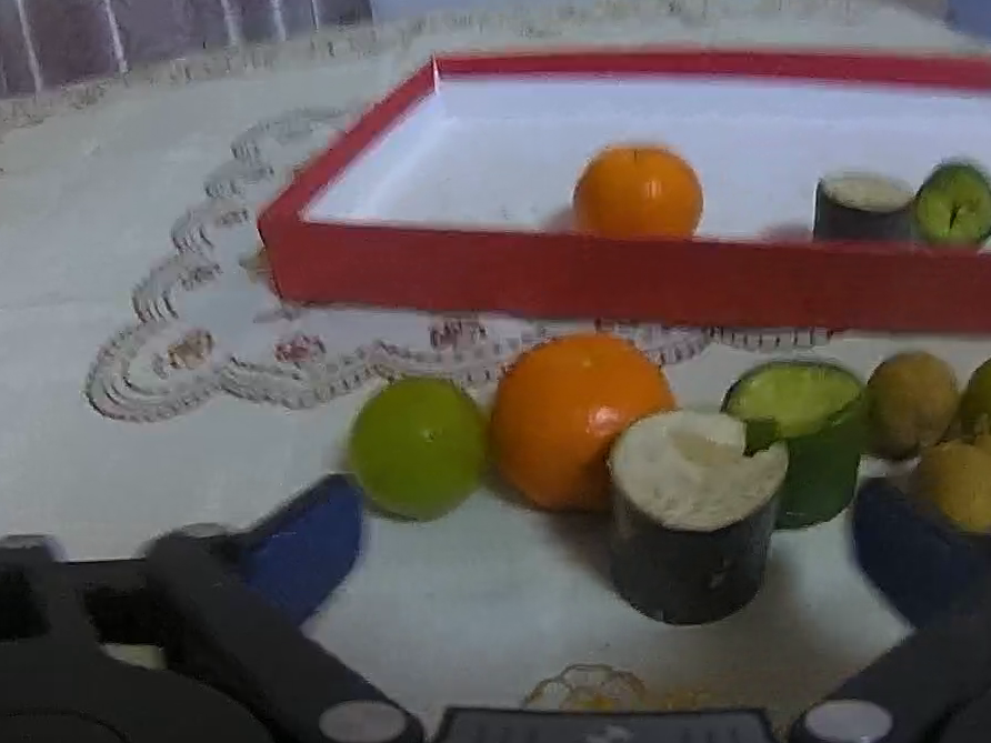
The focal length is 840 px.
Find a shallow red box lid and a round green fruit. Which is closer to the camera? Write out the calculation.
Shallow red box lid: pixel (718, 290), depth ≈ 24.6 cm
Round green fruit: pixel (418, 448), depth ≈ 18.1 cm
Compare the depths: 18.1 < 24.6
Closer: round green fruit
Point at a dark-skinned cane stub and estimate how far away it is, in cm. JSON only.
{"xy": [864, 207], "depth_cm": 24.9}
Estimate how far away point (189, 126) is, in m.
0.462
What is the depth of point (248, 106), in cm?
48.2
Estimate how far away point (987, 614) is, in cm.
7.6
